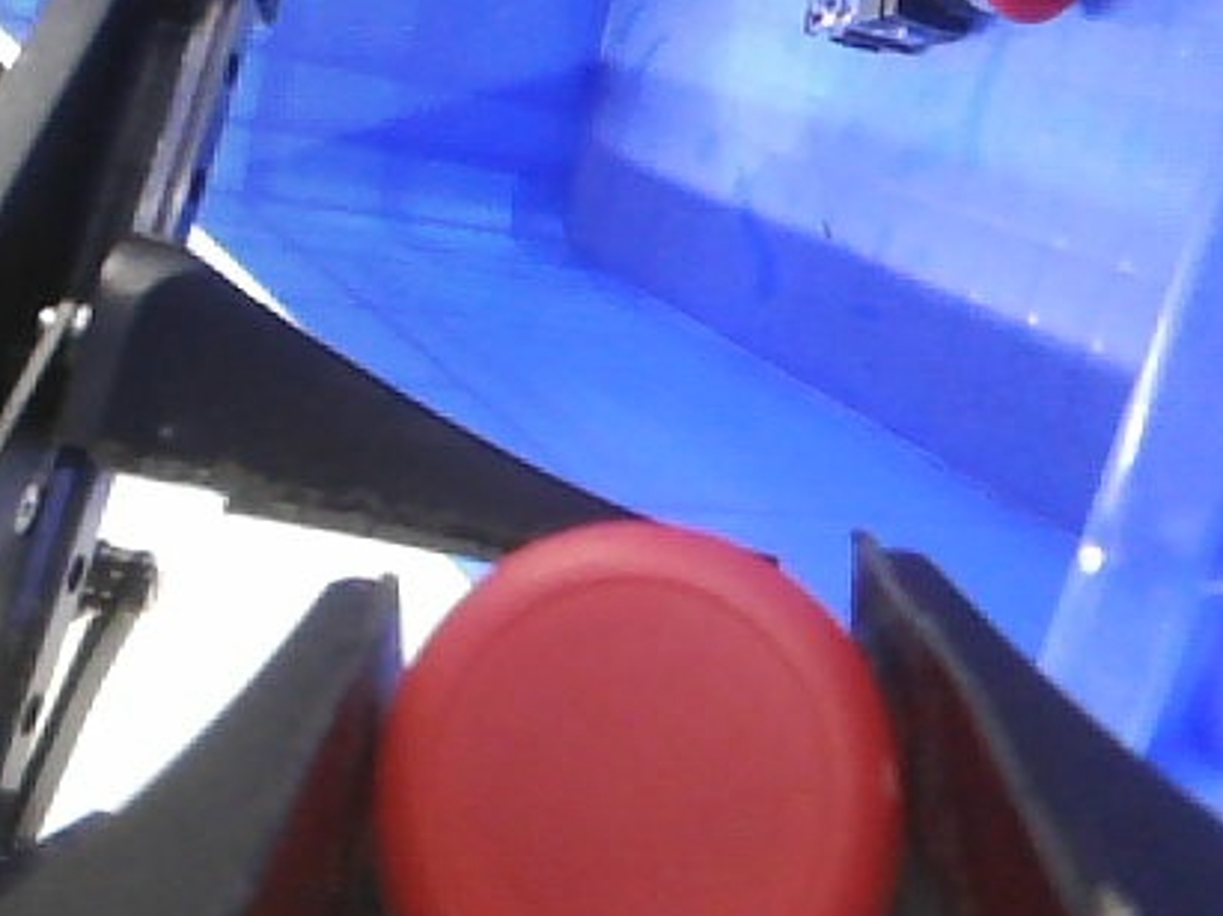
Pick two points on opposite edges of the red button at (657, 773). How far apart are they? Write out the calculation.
Physical span ≈ 3.4 cm
Edges: (382, 773), (897, 773)
Span in pixels = 897 − 382 = 515 px
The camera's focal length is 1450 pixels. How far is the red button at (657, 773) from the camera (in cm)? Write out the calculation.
Distance = focal length × physical span ÷ span in pixels = 1450 × 3.4 ÷ 515 = 9.6 cm
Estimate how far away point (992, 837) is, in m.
0.082
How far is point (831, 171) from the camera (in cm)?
43.3
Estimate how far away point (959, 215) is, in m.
0.388
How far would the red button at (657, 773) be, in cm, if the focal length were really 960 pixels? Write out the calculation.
Distance = focal length × physical span ÷ span in pixels = 960 × 3.4 ÷ 515 = 6.3 cm
